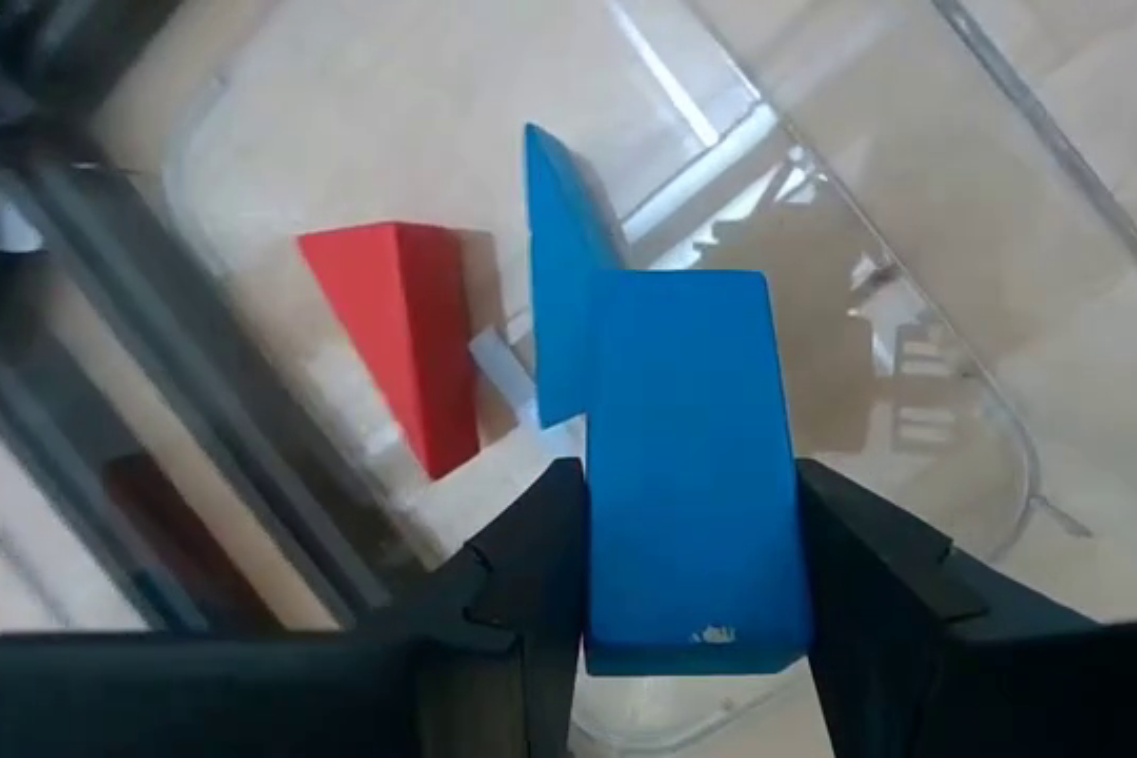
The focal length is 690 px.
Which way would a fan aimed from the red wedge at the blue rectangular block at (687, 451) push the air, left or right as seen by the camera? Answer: right
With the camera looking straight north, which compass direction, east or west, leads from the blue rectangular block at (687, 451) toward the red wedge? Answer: west
